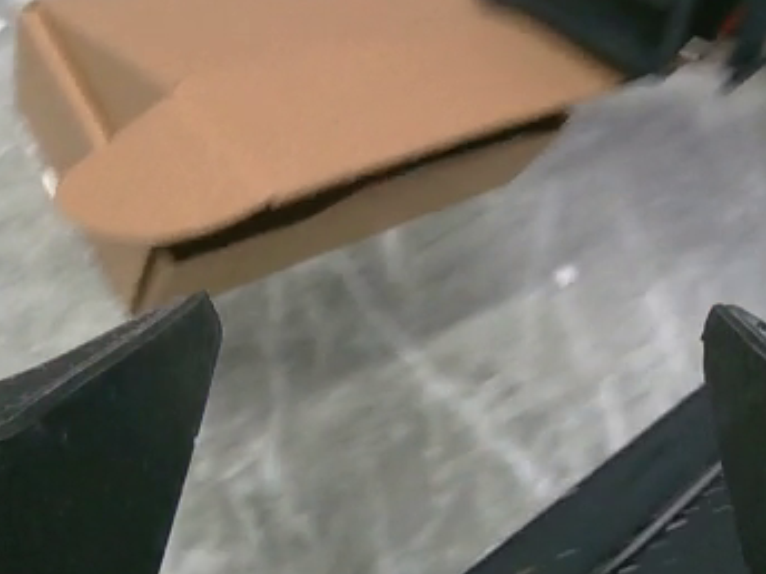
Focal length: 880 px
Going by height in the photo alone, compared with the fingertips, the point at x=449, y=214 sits higher.
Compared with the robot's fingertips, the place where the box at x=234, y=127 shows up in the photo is higher.
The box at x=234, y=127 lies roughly 4 inches from the fingertips.
